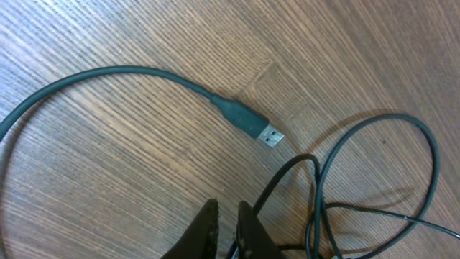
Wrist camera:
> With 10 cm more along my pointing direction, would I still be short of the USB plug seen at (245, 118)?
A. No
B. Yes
A.
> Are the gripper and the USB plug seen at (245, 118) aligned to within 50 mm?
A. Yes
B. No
A.
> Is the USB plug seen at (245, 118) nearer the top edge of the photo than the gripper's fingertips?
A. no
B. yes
B.
